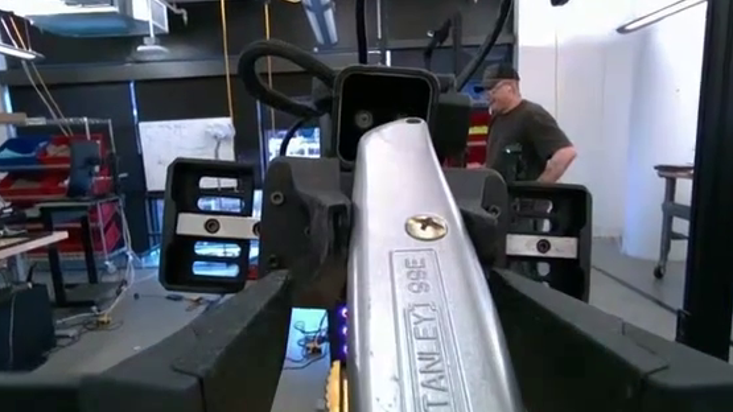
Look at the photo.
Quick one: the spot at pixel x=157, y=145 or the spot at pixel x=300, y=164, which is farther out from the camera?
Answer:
The spot at pixel x=157, y=145 is farther.
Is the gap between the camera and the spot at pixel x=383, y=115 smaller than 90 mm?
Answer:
Nope.
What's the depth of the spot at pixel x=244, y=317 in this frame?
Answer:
Somewhere near 75 mm.
